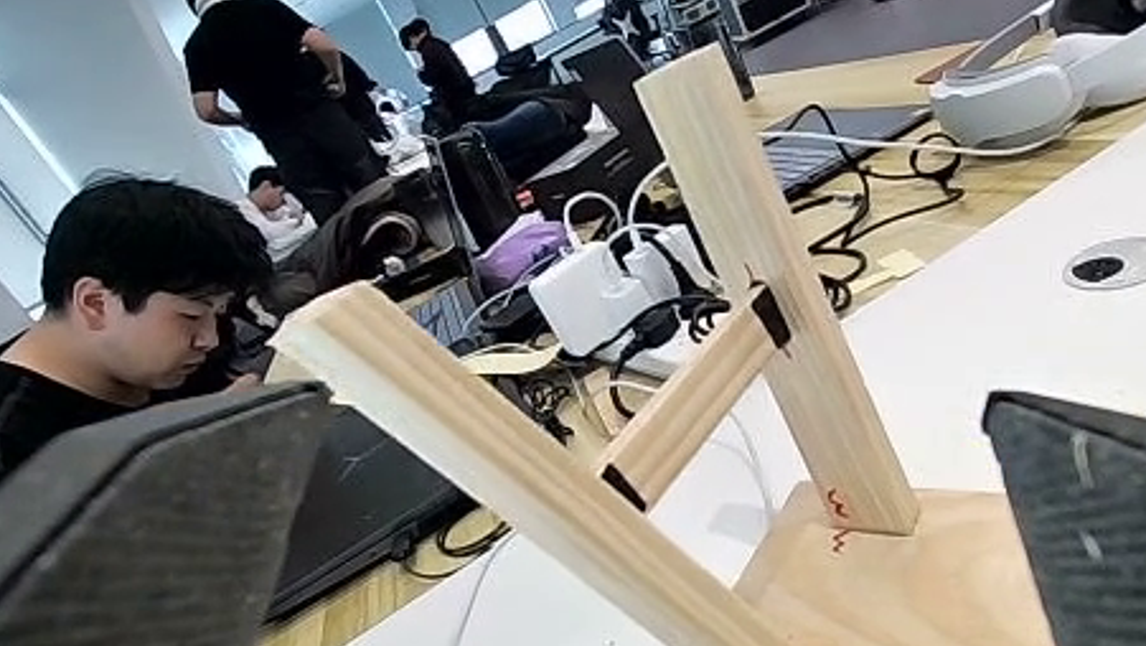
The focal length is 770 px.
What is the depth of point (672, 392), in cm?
26.2
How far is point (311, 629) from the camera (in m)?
0.577
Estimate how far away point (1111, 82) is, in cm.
63.1
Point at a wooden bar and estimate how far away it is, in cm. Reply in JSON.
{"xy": [351, 339], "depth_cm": 17.0}
